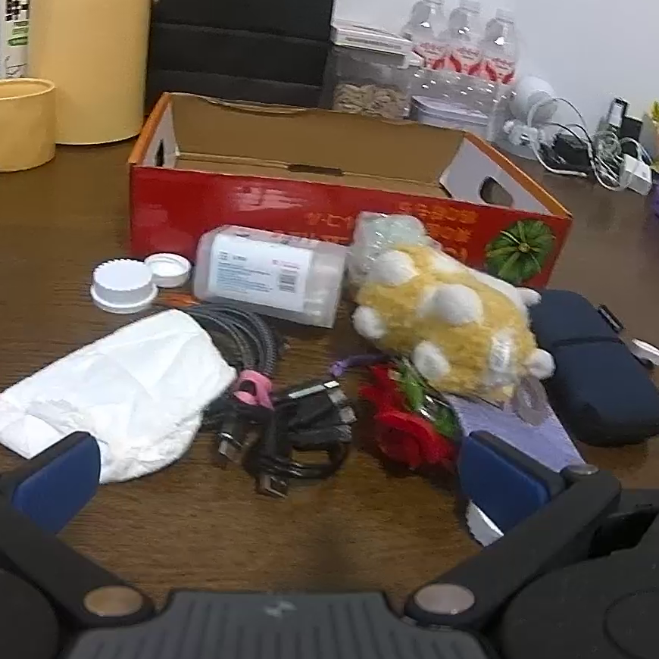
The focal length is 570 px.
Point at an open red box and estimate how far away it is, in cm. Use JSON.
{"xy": [345, 223], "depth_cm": 37.7}
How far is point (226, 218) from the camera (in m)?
0.37
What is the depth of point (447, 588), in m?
0.06
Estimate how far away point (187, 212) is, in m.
0.36
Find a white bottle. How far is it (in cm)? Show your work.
Location: (266, 276)
Edges: (195, 261), (342, 288)
Size in the image = √((342 - 195)² + (288 - 261)²) = 149 px
Physical size ≈ 8.4 cm
Depth = focal length × physical size / size in the image = 570 × 8.4 / 149 = 32.1 cm
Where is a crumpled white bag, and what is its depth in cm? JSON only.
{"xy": [118, 390], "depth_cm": 25.1}
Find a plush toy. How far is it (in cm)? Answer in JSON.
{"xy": [444, 314], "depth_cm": 24.1}
